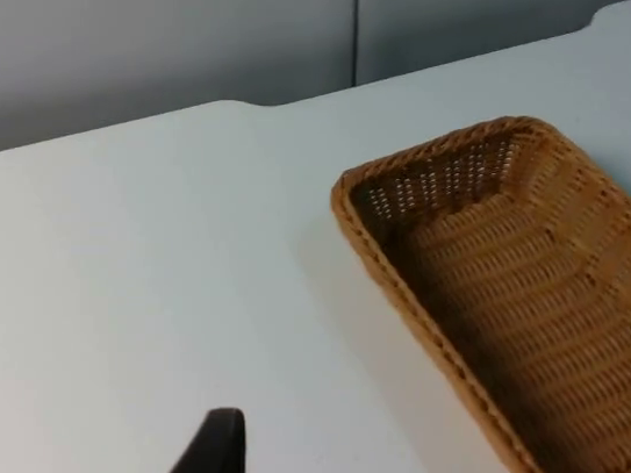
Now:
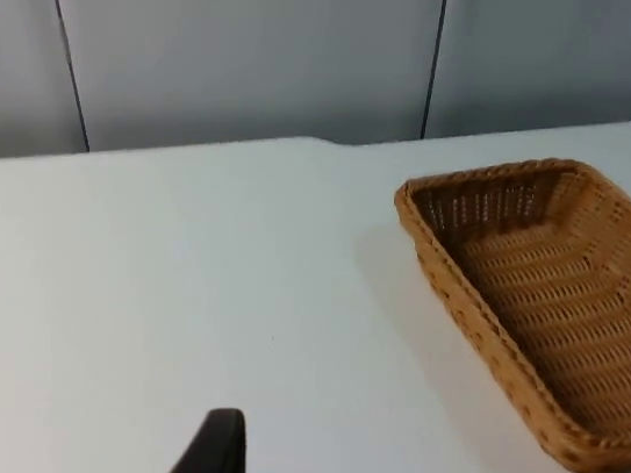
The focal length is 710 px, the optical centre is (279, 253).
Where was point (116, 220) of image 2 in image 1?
[13, 252]
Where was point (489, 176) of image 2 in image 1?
[434, 151]
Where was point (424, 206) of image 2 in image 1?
[365, 201]
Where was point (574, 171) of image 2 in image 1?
[528, 131]
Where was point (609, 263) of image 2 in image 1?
[574, 237]
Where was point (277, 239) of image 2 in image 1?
[203, 253]
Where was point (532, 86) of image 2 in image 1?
[472, 2]
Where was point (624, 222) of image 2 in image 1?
[588, 192]
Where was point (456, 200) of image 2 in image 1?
[400, 185]
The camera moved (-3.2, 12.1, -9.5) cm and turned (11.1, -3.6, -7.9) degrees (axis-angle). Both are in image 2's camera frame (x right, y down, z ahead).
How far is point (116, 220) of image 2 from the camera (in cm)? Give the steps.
Match in image 1: (13, 252)
Lens distortion: small
Corrected for the turn = (13, 252) rotated by (-11.1, 3.6, 7.9) degrees = (53, 356)
Parallax in y = 356 − 220 = 136 px
Pixels from centre = 356 − 253 = 103 px
Depth = (focal length × move down − pixels from centre × move ahead) / parallax = (710 × 12.1 − 103 × (-9.5)) / 136 = (8591 − (-978.5)) / 136 = 9569.5 / 136 = 70.4 cm
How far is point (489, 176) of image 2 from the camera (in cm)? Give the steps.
Match in image 1: (434, 151)
Lens distortion: small
Corrected for the turn = (434, 151) rotated by (-11.1, 3.6, 7.9) degrees = (484, 314)
Parallax in y = 314 − 176 = 138 px
Pixels from centre = 314 − 253 = 61 px
Depth = (focal length × move down − pixels from centre × move ahead) / parallax = (710 × 12.1 − 61 × (-9.5)) / 138 = (8591 − (-579.5)) / 138 = 9170.5 / 138 = 66.5 cm
